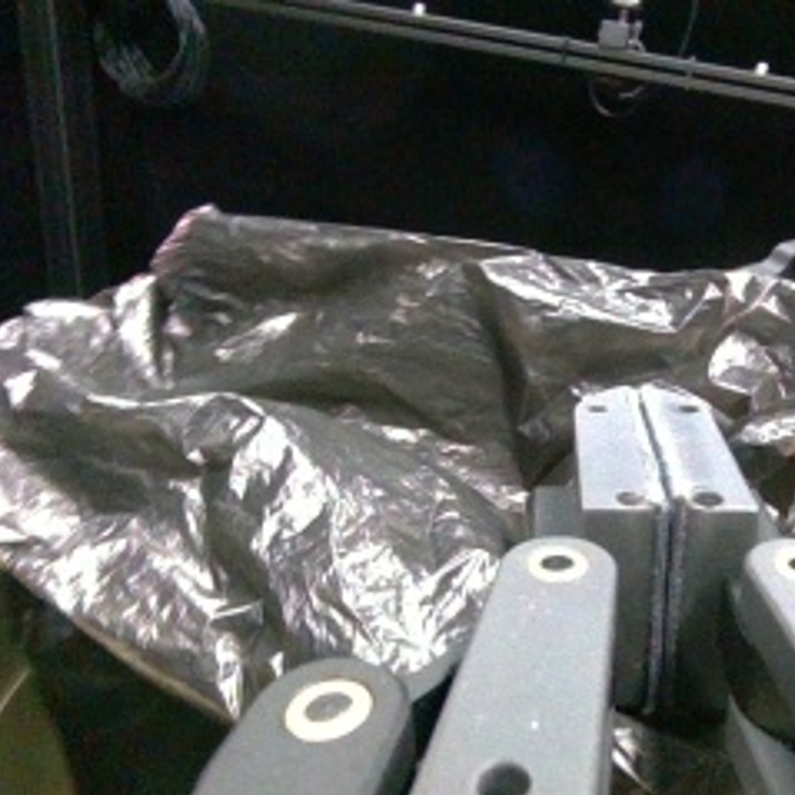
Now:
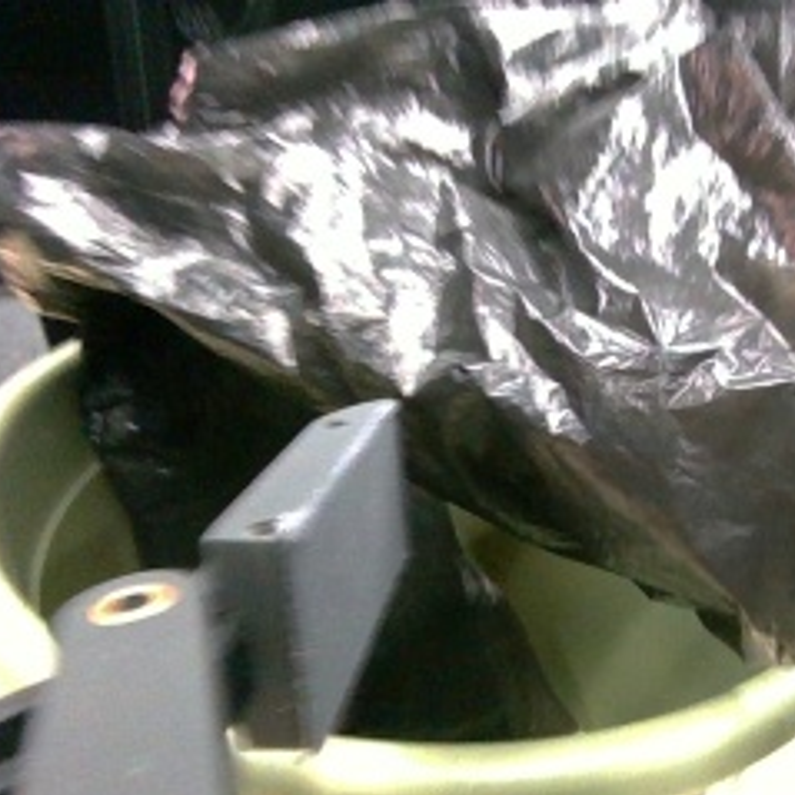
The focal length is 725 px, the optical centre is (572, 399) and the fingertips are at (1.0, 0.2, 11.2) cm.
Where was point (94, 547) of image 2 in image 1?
[23, 785]
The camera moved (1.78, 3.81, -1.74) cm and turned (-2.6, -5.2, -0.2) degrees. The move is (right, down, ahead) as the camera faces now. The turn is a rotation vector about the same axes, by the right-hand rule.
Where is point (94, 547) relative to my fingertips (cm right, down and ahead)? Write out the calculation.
Match in image 1: (23, 785)
Lens distortion: small
Corrected for the turn = (23, 785) rotated by (2.6, 5.2, 0.2) degrees = (129, 721)
Shift in y = 721 - 547 = 174 px
Pixels from centre = 721 - 399 = 322 px
Depth = (focal length * move down - pixels from centre * move ahead) / shift = (725 * 3.81 - 322 * (-1.74)) / 174 = (2762.25 - (-560.28)) / 174 = 3322.53 / 174 = 19.1 cm
Right of the camera = (x - centre x) * depth / focal length = (94 - 572) * 19.1 / 725 = -12.6 cm
Down from the camera = (y - centre y) * depth / focal length = (547 - 399) * 19.1 / 725 = 3.9 cm
From the fingertips = (right, down, depth) - fingertips = (-12.6, 3.9, 19.1) - (1.0, 0.2, 11.2) = (-13.6, 3.7, 7.9) cm
Between the fingers? no
